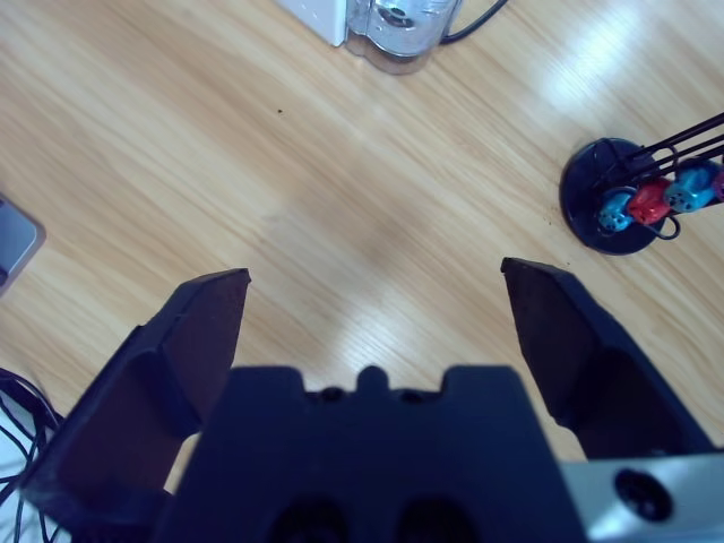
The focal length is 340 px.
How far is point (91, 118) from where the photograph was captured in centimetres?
26.8

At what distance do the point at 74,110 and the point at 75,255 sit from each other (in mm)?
119

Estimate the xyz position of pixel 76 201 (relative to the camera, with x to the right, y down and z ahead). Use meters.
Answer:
(-0.237, -0.069, 0.266)

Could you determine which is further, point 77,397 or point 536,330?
point 77,397

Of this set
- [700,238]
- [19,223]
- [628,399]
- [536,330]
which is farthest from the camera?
[700,238]

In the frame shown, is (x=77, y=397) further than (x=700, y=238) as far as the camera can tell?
No

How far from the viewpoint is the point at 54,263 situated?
0.865 ft

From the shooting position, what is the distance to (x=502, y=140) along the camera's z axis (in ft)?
1.015

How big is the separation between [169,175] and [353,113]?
163mm

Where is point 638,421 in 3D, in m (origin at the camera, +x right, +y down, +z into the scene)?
(0.053, 0.027, 0.066)

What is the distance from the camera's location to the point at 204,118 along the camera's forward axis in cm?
27.9

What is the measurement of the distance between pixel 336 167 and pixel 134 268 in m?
0.185

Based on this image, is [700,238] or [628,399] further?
[700,238]

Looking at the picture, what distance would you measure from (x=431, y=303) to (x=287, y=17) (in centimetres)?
27.9

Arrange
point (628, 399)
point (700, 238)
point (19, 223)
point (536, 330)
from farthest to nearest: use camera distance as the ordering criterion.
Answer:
1. point (700, 238)
2. point (19, 223)
3. point (536, 330)
4. point (628, 399)

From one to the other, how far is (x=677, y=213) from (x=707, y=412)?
23.4 cm

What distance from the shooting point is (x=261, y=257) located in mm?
282

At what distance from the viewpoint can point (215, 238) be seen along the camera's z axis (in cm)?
27.8

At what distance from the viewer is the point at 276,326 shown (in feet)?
0.929

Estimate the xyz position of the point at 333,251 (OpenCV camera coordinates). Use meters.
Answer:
(-0.033, -0.031, 0.290)

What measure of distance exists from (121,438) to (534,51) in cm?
40.9

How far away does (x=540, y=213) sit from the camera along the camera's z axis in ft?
1.026

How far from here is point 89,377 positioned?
0.266m
